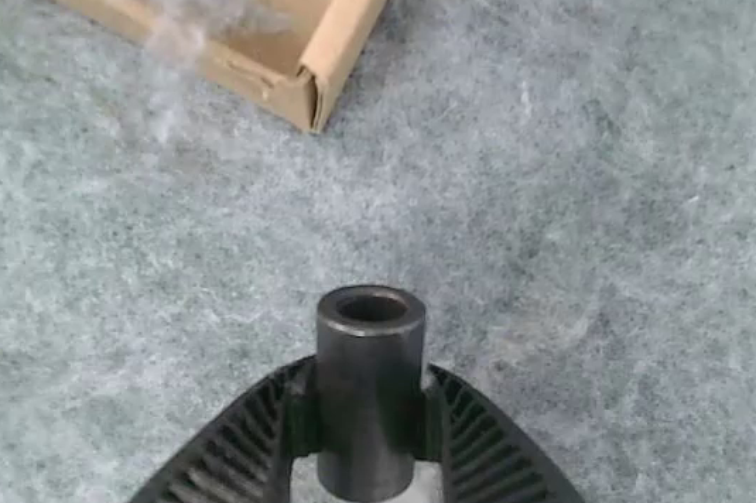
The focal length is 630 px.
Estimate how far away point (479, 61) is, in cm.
15.5
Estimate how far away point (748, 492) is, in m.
0.156
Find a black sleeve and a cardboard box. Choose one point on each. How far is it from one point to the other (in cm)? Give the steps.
Black sleeve: at (366, 362), depth ~ 11.0 cm
Cardboard box: at (317, 79), depth ~ 11.3 cm
Gap in the image plane ~ 5.0 cm
Depth gap = 11.3 - 11.0 = 0.3 cm
Straight-line distance = sqrt(gap in the image plane**2 + depth gap**2) = sqrt(5.0**2 + 0.3**2) = 5.0 cm
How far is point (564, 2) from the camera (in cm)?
15.8
